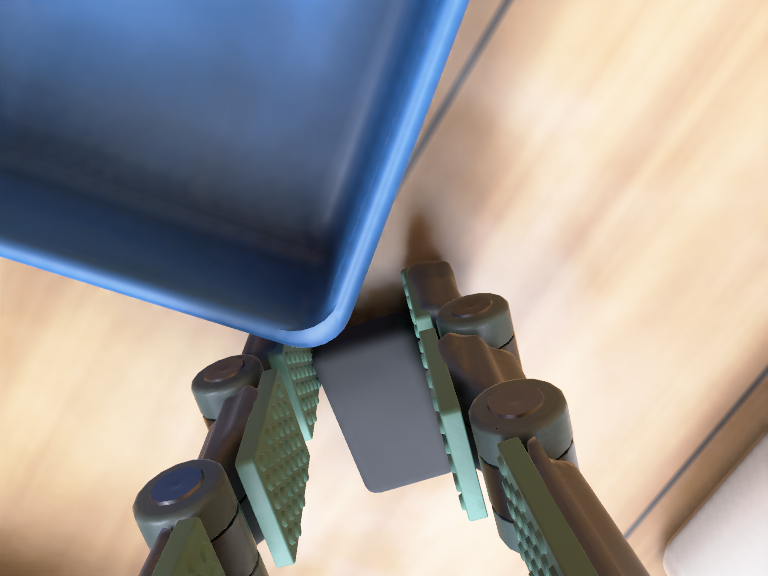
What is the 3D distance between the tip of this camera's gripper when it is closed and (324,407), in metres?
0.04

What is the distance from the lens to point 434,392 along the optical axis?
124 millimetres

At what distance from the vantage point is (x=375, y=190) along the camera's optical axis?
133 mm

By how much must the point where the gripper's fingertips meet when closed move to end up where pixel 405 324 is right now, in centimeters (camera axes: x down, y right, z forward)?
(-0.8, 1.1, 0.9)

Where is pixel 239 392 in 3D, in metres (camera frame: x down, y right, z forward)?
(0.022, -0.030, 0.146)

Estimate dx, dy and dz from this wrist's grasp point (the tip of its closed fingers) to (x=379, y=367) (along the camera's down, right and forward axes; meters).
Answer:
(0.004, 0.004, 0.009)

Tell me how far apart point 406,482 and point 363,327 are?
4.6 cm

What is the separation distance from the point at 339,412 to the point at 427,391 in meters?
0.02

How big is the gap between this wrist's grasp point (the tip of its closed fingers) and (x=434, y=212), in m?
0.04

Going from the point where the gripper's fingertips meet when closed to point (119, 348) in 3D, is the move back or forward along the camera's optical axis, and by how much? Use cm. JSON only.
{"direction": "forward", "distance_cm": 2.0}

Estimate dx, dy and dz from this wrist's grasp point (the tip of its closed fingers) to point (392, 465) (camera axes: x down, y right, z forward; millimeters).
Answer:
(32, 8, 20)

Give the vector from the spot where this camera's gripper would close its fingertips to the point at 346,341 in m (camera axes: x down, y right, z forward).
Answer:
(-0.003, -0.004, 0.009)

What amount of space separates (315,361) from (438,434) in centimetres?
3.9

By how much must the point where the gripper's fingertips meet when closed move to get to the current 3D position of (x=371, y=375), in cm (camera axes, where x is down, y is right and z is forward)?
(0.6, 0.2, 1.0)

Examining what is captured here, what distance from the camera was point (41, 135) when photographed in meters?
0.17

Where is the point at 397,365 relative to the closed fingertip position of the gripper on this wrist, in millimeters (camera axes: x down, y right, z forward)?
(3, 9, 9)

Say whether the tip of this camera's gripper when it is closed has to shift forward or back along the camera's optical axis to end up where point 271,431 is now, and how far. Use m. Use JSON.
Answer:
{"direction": "back", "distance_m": 0.040}

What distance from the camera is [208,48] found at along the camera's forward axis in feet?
0.53

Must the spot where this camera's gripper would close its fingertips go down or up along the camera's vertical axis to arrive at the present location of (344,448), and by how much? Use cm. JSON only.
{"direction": "down", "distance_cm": 3.0}

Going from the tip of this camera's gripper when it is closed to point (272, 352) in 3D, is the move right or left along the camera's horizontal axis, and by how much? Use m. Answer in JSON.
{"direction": "left", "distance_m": 0.020}
